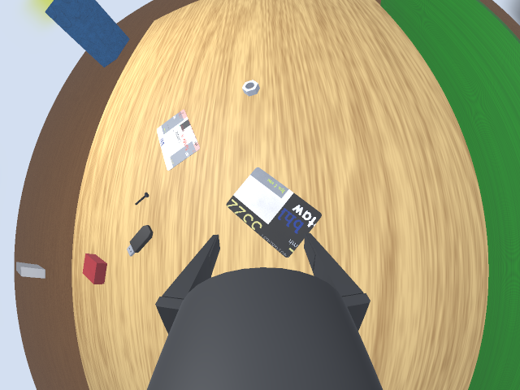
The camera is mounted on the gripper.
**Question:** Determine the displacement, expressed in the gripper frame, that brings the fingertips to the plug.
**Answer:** left 152 mm, then down 46 mm, then forward 76 mm

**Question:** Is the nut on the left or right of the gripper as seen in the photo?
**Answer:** left

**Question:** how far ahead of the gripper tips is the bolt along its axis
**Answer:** 108 mm

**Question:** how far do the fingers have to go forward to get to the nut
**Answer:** 155 mm

